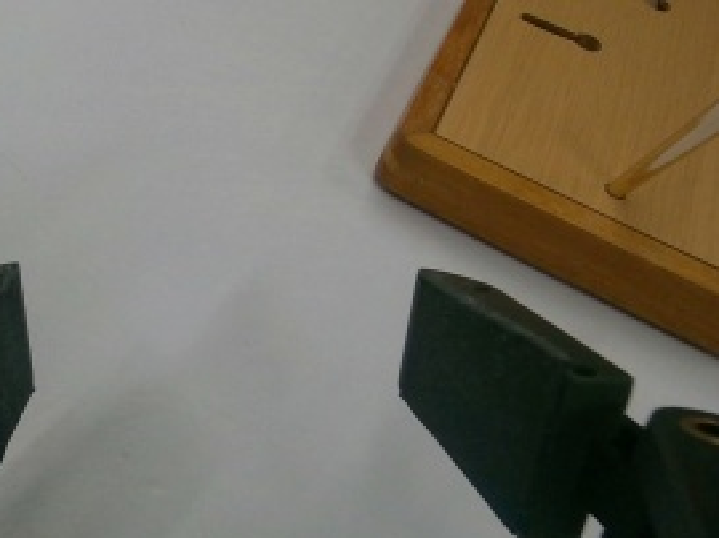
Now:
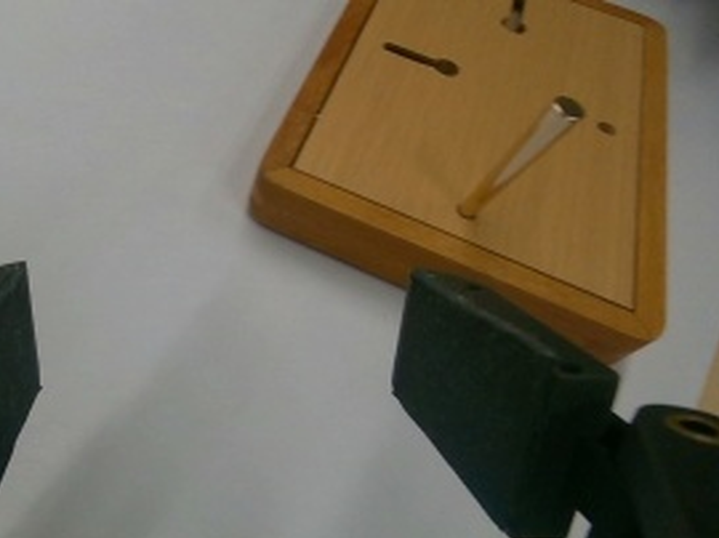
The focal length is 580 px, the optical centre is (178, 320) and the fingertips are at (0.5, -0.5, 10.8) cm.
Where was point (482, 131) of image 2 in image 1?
[628, 111]
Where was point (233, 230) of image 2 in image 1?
[355, 197]
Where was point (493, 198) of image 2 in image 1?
[646, 181]
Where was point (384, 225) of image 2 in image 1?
[532, 198]
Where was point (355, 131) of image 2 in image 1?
[496, 101]
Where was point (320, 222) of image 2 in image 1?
[459, 192]
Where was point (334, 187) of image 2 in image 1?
[478, 157]
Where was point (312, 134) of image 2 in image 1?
[452, 101]
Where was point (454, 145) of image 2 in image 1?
[599, 122]
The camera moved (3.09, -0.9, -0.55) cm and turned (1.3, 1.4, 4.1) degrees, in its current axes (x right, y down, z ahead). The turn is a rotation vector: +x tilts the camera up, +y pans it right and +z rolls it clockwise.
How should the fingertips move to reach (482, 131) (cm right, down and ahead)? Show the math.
Same point in image 1: (628, 111)
Lens distortion: small
Corrected for the turn = (628, 111) rotated by (-1.3, -1.4, -4.1) degrees = (587, 99)
Parallax in x = 587 - 482 = 105 px
Pixels from centre = 587 - 178 = 409 px
Depth = (focal length · move right - pixels from centre · move ahead) / parallax = (580 · 3.09 - 409 · (-0.55)) / 105 = (1792.2 - (-224.95)) / 105 = 2017.15 / 105 = 19.2 cm
Right of the camera = (x - centre x) · depth / focal length = (482 - 178) · 19.2 / 580 = 10.1 cm
Down from the camera = (y - centre y) · depth / focal length = (131 - 320) · 19.2 / 580 = -6.3 cm
From the fingertips = (right, down, depth) - fingertips = (10.1, -6.3, 19.2) - (0.5, -0.5, 10.8) = (9.6, -5.8, 8.4) cm
Between the fingers? no
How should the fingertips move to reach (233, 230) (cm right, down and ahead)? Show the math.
Same point in image 1: (355, 197)
Lens distortion: small
Corrected for the turn = (355, 197) rotated by (-1.3, -1.4, -4.1) degrees = (330, 200)
Parallax in x = 330 - 233 = 97 px
Pixels from centre = 330 - 178 = 152 px
Depth = (focal length · move right - pixels from centre · move ahead) / parallax = (580 · 3.09 - 152 · (-0.55)) / 97 = (1792.2 - (-83.6)) / 97 = 1875.8 / 97 = 19.3 cm
Right of the camera = (x - centre x) · depth / focal length = (233 - 178) · 19.3 / 580 = 1.8 cm
Down from the camera = (y - centre y) · depth / focal length = (230 - 320) · 19.3 / 580 = -3.0 cm
From the fingertips = (right, down, depth) - fingertips = (1.8, -3.0, 19.3) - (0.5, -0.5, 10.8) = (1.3, -2.5, 8.5) cm
Between the fingers? no
